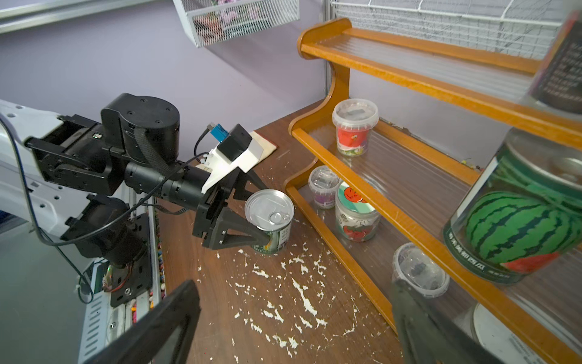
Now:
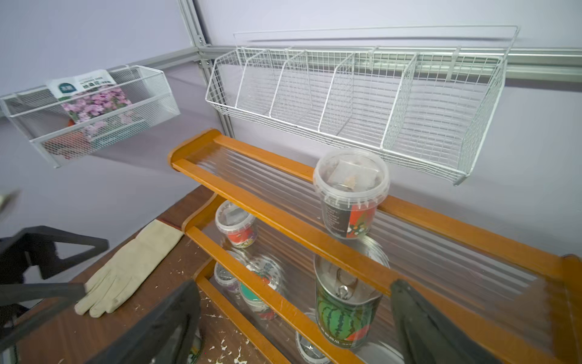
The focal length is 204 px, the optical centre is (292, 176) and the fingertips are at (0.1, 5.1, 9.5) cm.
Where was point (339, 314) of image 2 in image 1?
[536, 215]
